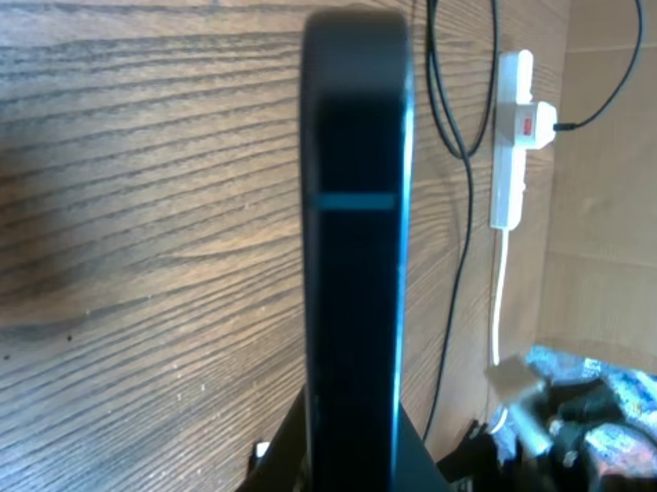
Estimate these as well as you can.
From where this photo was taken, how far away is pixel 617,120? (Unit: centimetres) 75.3
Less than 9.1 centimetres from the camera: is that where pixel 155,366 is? No
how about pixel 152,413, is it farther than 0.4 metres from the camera No
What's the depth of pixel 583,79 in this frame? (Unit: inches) 30.4
